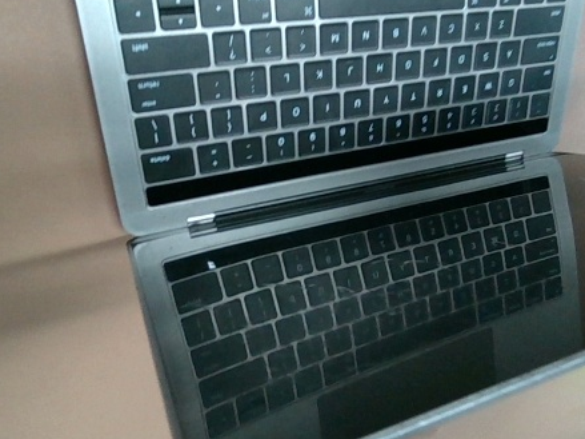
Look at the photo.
What's the camera's distance to the spot at pixel (385,314)? In millimetres, please. Tell me briefly. 170 mm from the camera.
Which is more close to camera, the spot at pixel (92,434) or the screen seen at (404,314)? Answer in a sentence. The screen seen at (404,314) is nearer.
Please tell me whether the spot at pixel (511,382) or the spot at pixel (207,286) is farther from the camera. Tell me briefly. The spot at pixel (207,286), I'd say.
Depth-wise, the spot at pixel (12,318) or the spot at pixel (452,438): which comes first? Answer in a sentence. The spot at pixel (12,318) is the nearer one.
